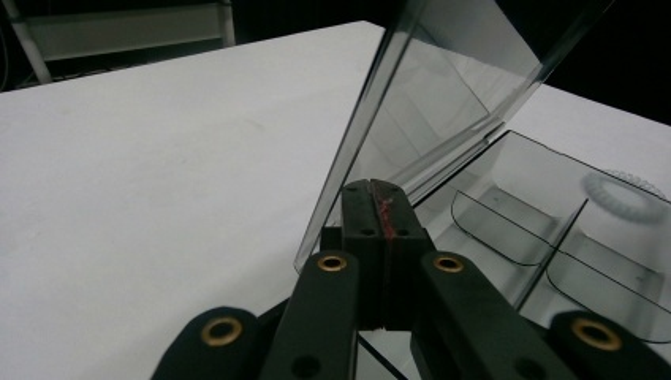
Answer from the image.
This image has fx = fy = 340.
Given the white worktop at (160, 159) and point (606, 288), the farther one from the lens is the white worktop at (160, 159).
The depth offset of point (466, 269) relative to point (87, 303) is -92 mm.
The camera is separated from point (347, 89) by 355 mm.
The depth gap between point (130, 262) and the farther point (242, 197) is 44 mm.
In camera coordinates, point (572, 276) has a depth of 197 mm.
